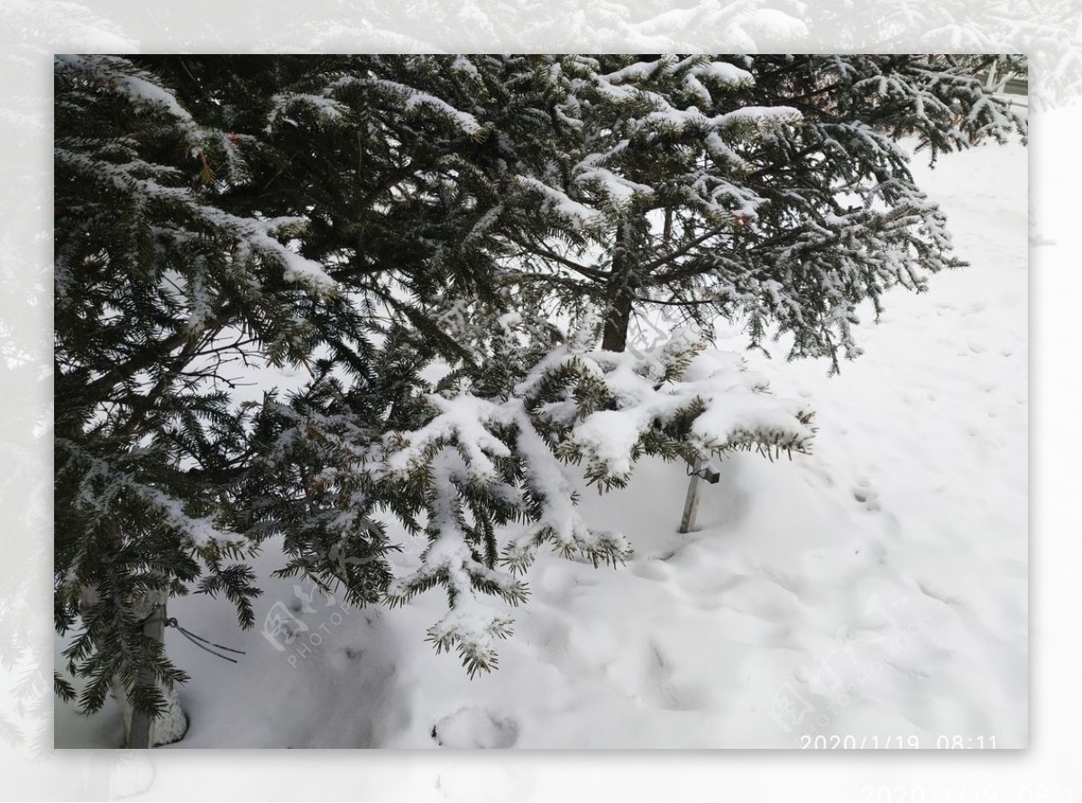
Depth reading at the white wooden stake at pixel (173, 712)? 178 centimetres
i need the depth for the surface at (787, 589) 185 centimetres
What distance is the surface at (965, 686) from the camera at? 178 centimetres
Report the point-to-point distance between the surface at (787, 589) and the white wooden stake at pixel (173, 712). 132 centimetres
